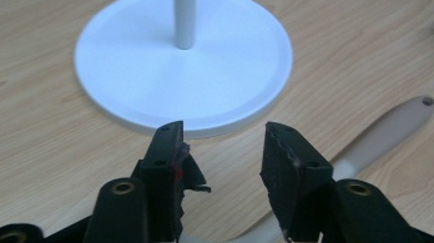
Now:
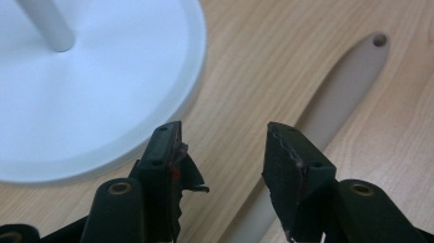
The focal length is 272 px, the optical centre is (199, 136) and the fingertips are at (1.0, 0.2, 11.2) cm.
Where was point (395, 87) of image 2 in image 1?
out of view
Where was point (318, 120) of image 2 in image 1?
[366, 146]
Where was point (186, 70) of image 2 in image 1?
[272, 84]
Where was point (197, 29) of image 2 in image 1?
[286, 59]
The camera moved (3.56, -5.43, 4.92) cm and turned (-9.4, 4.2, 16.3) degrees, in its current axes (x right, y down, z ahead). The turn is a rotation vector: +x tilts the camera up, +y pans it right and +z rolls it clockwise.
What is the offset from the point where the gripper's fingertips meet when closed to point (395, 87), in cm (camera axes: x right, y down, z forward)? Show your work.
Match in image 1: out of view, so can't triangulate
Depth by eye ≈ 18.3 cm
Right of the camera ≈ 13.4 cm
Down from the camera ≈ -3.3 cm
Offset = (right, down, depth) - fingertips = (13.4, -3.3, 18.3) - (1.0, 0.2, 11.2) = (12.4, -3.5, 7.1) cm
Would the fingertips close on that exact spot? no
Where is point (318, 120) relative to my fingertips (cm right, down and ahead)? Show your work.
Match in image 1: (366, 146)
Lens distortion: small
Without the rotation = (366, 146) rotated by (9.4, -4.2, -16.3) degrees = (333, 58)
Disparity in y = 58 - 120 = -62 px
Pixels from centre = 58 - 136 = -78 px
Depth = (focal length × move down - pixels from centre × move ahead) / disparity = (272 × (-5.43) - (-78) × 4.92) / (-62) = (-1476.96 - (-383.76)) / (-62) = -1093.2 / (-62) = 17.6 cm
Right of the camera = (x - centre x) × depth / focal length = (318 - 199) × 17.6 / 272 = 7.7 cm
Down from the camera = (y - centre y) × depth / focal length = (120 - 136) × 17.6 / 272 = -1.0 cm
Offset = (right, down, depth) - fingertips = (7.7, -1.0, 17.6) - (1.0, 0.2, 11.2) = (6.7, -1.2, 6.4) cm
Would the fingertips close on that exact spot? no
